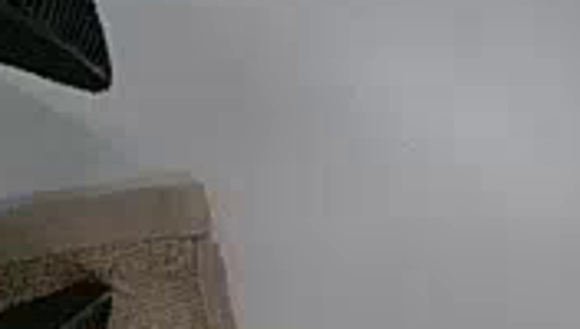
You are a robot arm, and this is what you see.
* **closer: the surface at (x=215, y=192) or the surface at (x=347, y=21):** surface at (x=215, y=192)
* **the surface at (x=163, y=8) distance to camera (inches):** 9.4
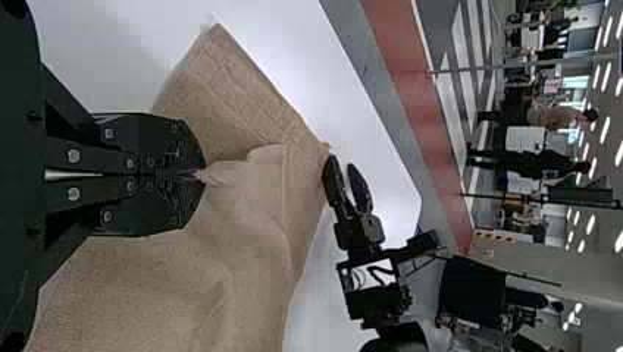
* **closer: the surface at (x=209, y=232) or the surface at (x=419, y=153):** surface at (x=209, y=232)
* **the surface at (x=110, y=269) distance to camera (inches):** 12.0
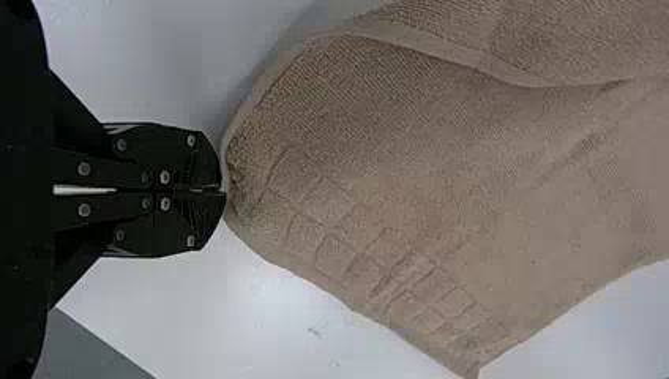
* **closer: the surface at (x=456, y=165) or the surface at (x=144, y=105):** surface at (x=144, y=105)
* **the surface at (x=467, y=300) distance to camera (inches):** 12.1
